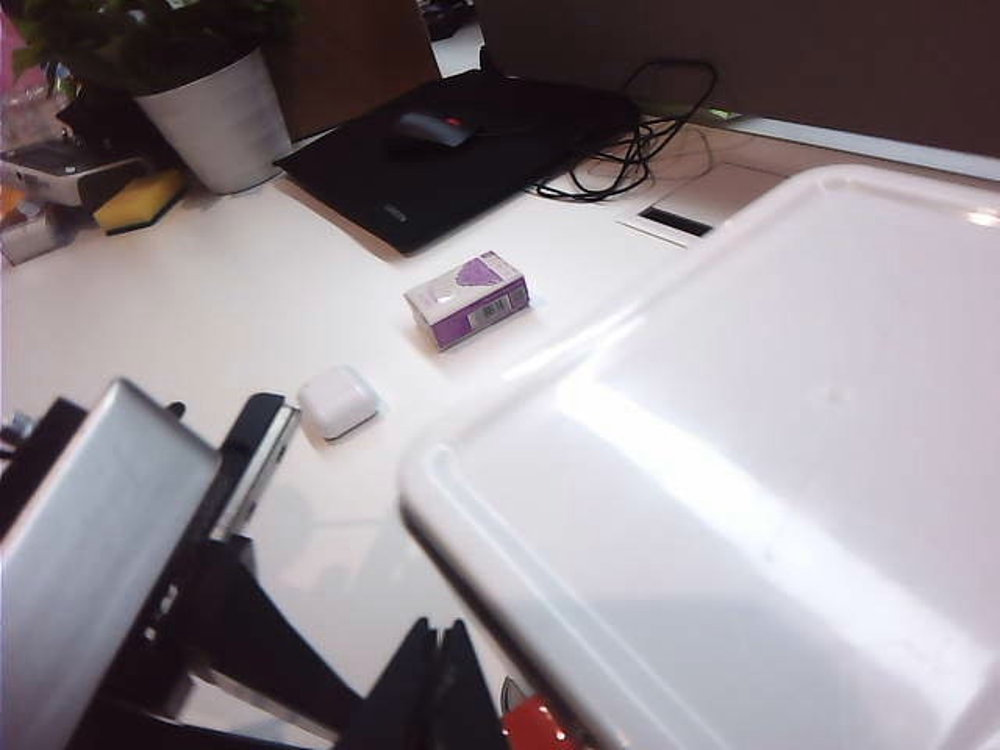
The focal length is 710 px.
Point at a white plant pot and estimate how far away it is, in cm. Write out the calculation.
Location: (221, 121)
Edge pixels: (175, 149), (279, 108)
Span in the image = √((279 − 175)² + (149 − 108)²) = 112 px
Actual span ≈ 13.3 cm
Distance = focal length × actual span ÷ span in the image = 710 × 13.3 ÷ 112 = 84.3 cm
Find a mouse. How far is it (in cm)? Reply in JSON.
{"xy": [417, 125], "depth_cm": 73.5}
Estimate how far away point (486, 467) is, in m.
0.162
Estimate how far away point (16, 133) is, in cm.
115.0
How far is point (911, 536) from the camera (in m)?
0.120
